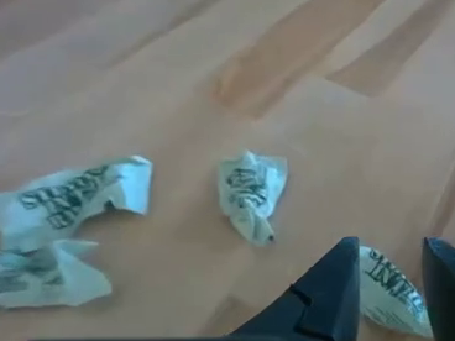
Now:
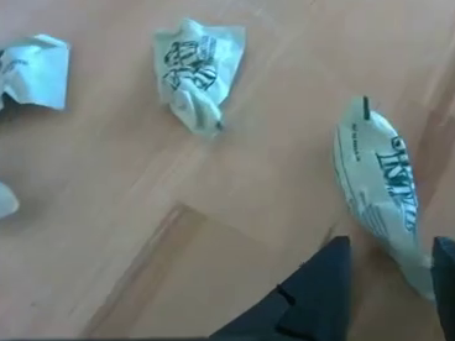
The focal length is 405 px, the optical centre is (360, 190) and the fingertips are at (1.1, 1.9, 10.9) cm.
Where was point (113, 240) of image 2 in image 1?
[179, 323]
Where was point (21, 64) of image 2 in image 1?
[122, 179]
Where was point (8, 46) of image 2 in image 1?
[110, 163]
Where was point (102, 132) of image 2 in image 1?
[174, 235]
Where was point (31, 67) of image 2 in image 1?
[128, 181]
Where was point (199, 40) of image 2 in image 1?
[255, 168]
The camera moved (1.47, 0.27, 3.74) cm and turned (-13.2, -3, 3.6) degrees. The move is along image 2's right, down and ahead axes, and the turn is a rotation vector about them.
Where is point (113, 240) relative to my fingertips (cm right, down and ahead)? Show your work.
In image 1: (179, 323)
Lens distortion: small
Without the rotation = (179, 323) rotated by (13.2, 3, -3.6) degrees = (217, 233)
Disparity in x = 217 - 113 = 104 px
Pixels from centre = 217 - 360 = -143 px
Depth = (focal length * move right - pixels from centre * move ahead) / disparity = (405 * 1.47 - (-143) * 3.74) / 104 = (595.35 - (-534.82)) / 104 = 1130.17 / 104 = 10.9 cm
Right of the camera = (x - centre x) * depth / focal length = (113 - 360) * 10.9 / 405 = -6.6 cm
Down from the camera = (y - centre y) * depth / focal length = (240 - 190) * 10.9 / 405 = 1.3 cm
Offset = (right, down, depth) - fingertips = (-6.6, 1.3, 10.9) - (1.1, 1.9, 10.9) = (-7.7, -0.6, 0.0) cm
Between the fingers? no
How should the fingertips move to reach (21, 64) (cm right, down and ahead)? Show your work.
In image 1: (122, 179)
Lens distortion: small
Without the rotation = (122, 179) rotated by (13.2, 3, -3.6) degrees = (140, 100)
Disparity in x = 140 - 21 = 119 px
Pixels from centre = 140 - 360 = -220 px
Depth = (focal length * move right - pixels from centre * move ahead) / disparity = (405 * 1.47 - (-220) * 3.74) / 119 = (595.35 - (-822.8)) / 119 = 1418.15 / 119 = 11.9 cm
Right of the camera: about -10.1 cm
Down from the camera: about -3.8 cm
Offset = (right, down, depth) - fingertips = (-10.1, -3.8, 11.9) - (1.1, 1.9, 10.9) = (-11.2, -5.7, 1.0) cm
Between the fingers? no
